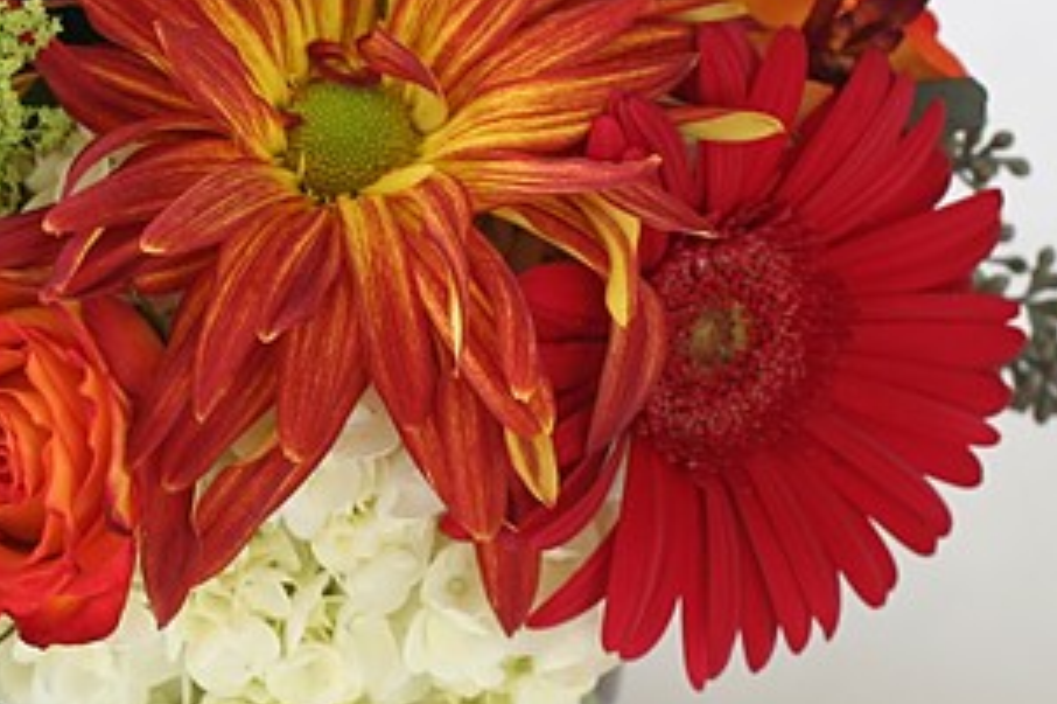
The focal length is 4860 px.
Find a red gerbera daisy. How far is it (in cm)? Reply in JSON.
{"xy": [778, 362], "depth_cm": 71.9}
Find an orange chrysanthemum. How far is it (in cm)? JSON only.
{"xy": [334, 187], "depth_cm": 71.4}
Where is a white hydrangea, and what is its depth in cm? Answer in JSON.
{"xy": [323, 663], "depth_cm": 73.6}
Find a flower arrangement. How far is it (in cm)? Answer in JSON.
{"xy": [124, 239], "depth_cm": 69.8}
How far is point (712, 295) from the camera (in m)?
0.717
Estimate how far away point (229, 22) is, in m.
0.715
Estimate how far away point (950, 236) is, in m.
0.726
